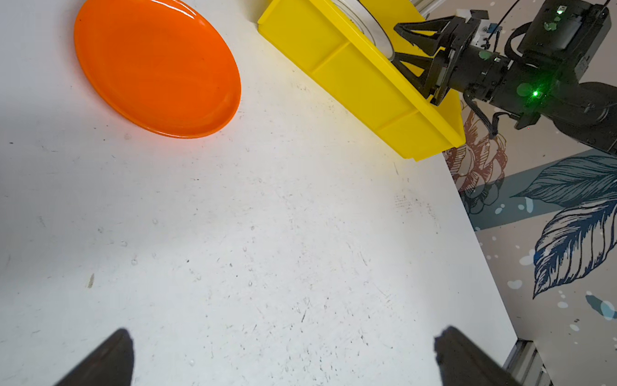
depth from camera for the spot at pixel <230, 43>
About 36 centimetres.
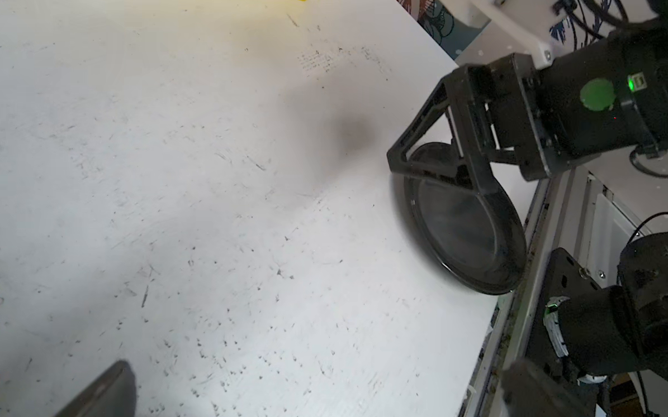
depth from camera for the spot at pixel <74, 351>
About 20 centimetres.
